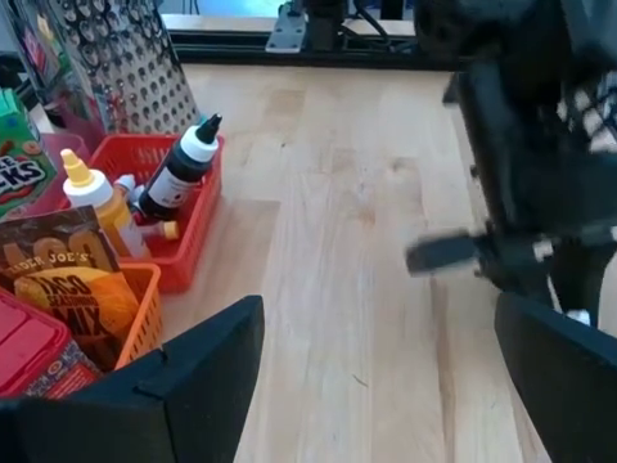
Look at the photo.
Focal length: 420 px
Question: Camera distance of the spot at (536, 71) (millimeters)?
Answer: ~220 mm.

Question: What's the distance from my viewpoint to the spot at (194, 246) (millimeters)?
Answer: ~343 mm.

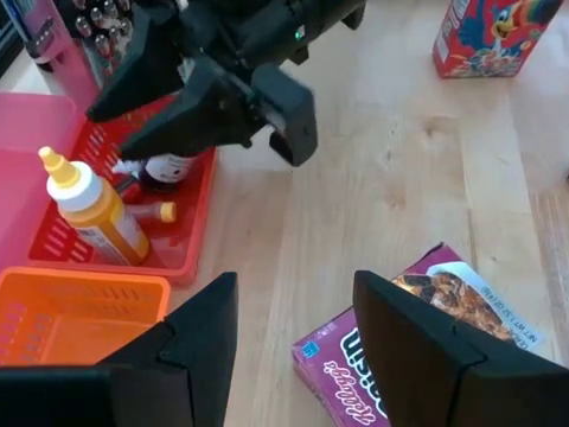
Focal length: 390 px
Question: Camera distance of the spot at (129, 216) (millimeters)?
Answer: ~256 mm.

Question: What's the distance from my viewpoint to the spot at (305, 51) (millimeters)?
Answer: ~267 mm.

